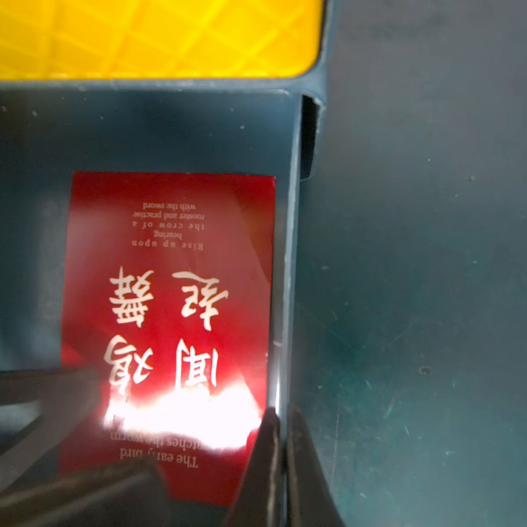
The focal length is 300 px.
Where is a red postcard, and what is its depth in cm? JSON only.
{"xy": [167, 271], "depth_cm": 13.7}
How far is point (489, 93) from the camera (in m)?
0.145
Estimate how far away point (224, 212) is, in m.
0.138
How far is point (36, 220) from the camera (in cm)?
15.2
